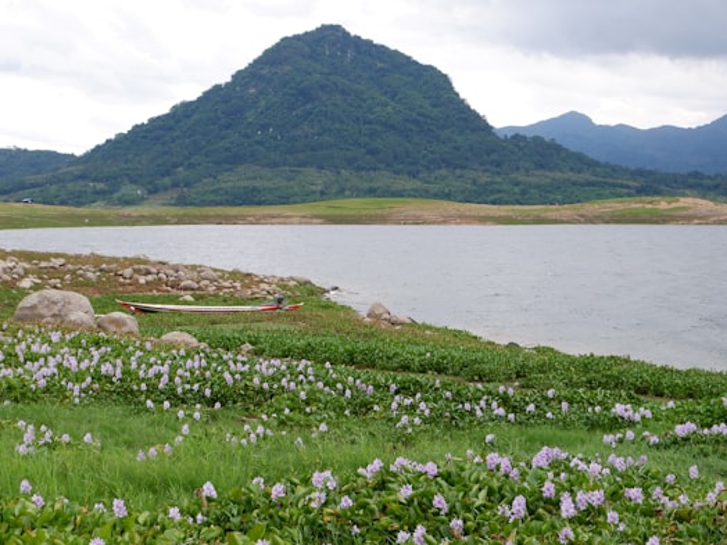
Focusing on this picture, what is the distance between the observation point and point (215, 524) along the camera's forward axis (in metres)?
7.51

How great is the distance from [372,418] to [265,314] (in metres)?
22.0

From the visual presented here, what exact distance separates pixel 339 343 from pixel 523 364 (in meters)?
5.81

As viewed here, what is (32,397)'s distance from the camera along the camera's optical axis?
14.0 m

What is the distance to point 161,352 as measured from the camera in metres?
17.8

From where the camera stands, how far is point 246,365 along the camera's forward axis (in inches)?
663

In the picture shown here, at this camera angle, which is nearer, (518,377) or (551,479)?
(551,479)

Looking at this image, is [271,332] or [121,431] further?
[271,332]

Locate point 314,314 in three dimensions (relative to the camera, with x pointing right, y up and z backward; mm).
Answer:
(-2298, -1964, -36231)

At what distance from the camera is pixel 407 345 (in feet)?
79.9

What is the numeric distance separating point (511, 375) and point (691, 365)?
1381cm

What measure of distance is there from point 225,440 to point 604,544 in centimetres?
561

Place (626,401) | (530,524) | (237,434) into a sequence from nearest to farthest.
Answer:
(530,524)
(237,434)
(626,401)

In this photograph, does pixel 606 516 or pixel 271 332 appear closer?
pixel 606 516

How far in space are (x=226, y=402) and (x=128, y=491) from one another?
6.16 metres

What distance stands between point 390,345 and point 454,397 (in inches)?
333

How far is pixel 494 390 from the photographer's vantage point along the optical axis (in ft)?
52.7

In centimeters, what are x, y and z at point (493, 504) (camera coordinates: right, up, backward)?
(134, -239, -800)

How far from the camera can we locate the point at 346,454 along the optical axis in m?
9.97

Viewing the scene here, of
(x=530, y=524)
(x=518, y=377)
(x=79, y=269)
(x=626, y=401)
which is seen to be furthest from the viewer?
(x=79, y=269)

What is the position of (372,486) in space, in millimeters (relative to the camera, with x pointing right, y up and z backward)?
(94, -2250, -8159)

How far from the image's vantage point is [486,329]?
3982 cm

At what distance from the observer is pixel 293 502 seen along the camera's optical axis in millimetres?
7718
